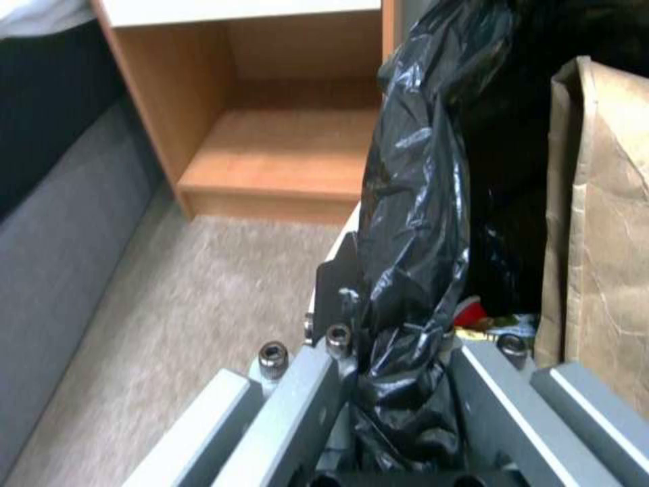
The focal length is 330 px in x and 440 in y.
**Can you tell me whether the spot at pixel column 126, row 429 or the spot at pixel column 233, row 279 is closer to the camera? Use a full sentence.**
Of the spot at pixel column 126, row 429 and the spot at pixel column 233, row 279, the one in front from the camera's view is the spot at pixel column 126, row 429.

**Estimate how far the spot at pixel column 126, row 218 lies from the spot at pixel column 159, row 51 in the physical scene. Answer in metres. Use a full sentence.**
The segment joining the spot at pixel column 159, row 51 and the spot at pixel column 126, row 218 has a length of 0.239 m.

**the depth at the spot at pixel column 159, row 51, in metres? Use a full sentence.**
The photo places the spot at pixel column 159, row 51 at a depth of 0.520 m.

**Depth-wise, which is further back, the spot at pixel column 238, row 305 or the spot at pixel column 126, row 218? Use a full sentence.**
Of the spot at pixel column 238, row 305 and the spot at pixel column 126, row 218, the one with the larger depth is the spot at pixel column 126, row 218.

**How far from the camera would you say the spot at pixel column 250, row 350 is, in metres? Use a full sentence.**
Seen from the camera, the spot at pixel column 250, row 350 lies at a depth of 0.471 m.

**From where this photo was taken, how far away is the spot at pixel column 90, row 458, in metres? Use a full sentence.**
In camera coordinates, the spot at pixel column 90, row 458 has a depth of 0.417 m.

